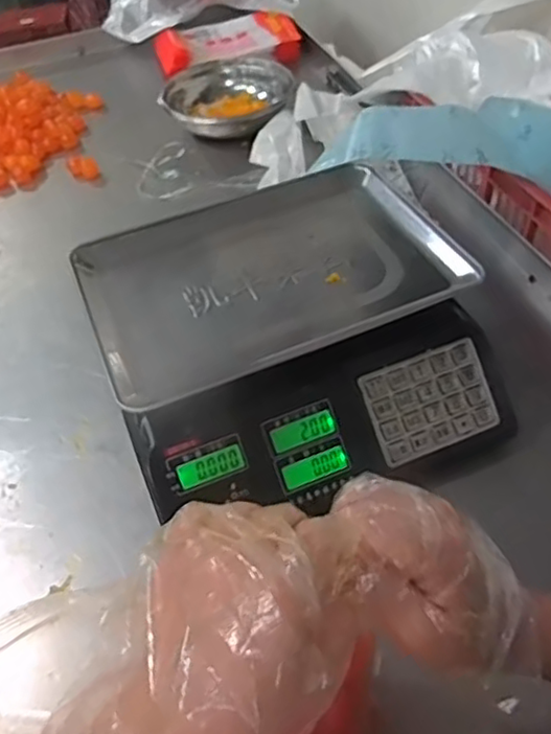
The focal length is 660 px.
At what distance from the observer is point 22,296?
32.59 inches

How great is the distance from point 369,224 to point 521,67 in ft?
1.610

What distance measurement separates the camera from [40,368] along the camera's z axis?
738 millimetres

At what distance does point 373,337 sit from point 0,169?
2.360 ft

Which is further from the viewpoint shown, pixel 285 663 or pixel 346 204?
pixel 346 204

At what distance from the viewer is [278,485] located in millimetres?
561

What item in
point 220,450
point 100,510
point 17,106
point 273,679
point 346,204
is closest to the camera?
point 273,679

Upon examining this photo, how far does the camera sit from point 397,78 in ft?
3.147

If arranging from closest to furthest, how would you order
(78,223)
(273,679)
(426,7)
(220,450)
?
(273,679)
(220,450)
(78,223)
(426,7)

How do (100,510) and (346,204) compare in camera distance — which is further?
(346,204)

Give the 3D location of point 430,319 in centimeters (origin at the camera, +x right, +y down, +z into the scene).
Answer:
(14.0, -4.3, 59.8)

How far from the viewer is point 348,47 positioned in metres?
1.878

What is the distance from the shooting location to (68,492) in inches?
25.02

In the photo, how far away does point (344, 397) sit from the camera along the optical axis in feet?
1.898

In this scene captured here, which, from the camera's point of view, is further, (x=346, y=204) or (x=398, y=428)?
(x=346, y=204)

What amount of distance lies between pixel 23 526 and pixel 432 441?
0.381m

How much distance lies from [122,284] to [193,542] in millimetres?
381

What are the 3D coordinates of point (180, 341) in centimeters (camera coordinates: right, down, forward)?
(-8.3, -2.3, 57.7)

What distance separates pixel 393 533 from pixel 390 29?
5.188 feet

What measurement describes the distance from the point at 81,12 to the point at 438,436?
2.442 metres

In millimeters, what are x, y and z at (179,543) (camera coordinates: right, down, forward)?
(-42, 77, 293)

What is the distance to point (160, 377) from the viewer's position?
1.796 feet

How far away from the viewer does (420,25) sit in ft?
4.854
